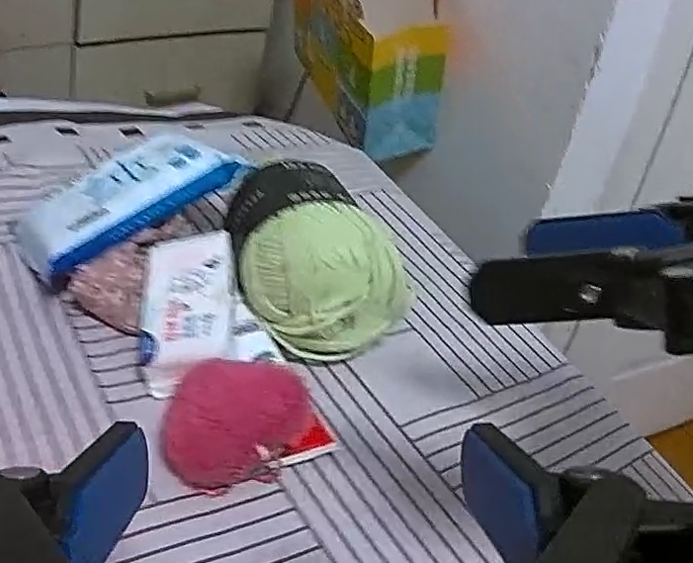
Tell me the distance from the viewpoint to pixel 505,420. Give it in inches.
Maybe 14.9 in.
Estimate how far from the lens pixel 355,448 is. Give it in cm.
Estimated at 34.1 cm.
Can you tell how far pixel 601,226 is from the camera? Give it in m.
It's 0.254 m away.
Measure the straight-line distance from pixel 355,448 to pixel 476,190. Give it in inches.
That's roughly 23.5 in.
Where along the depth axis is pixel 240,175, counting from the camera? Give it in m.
Estimated at 0.409 m.
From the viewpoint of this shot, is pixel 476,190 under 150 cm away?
Yes
